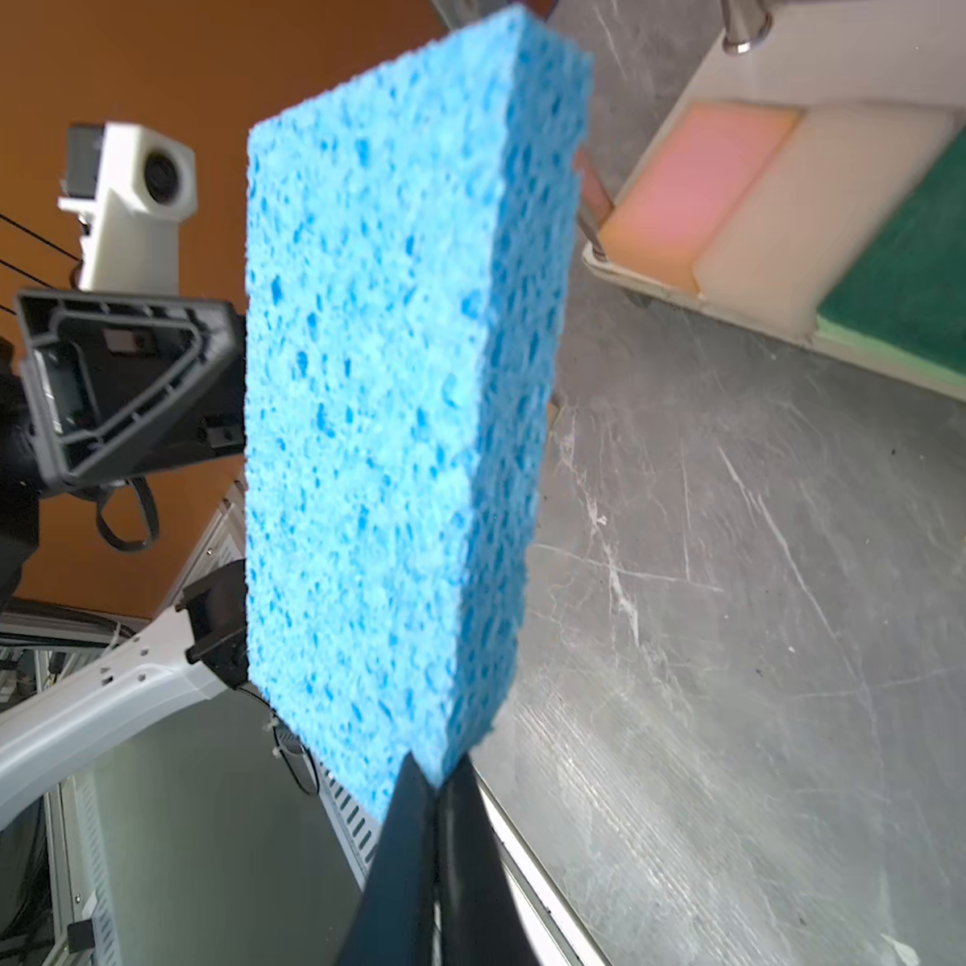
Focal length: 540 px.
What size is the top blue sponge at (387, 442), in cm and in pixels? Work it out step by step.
True size ≈ 11.1 cm
Edges: (355, 794), (425, 47)
Size in pixels = √((425 - 355)² + (794 - 47)²) = 750 px
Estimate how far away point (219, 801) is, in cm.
56.6
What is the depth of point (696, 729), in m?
0.33
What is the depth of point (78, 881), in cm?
68.1
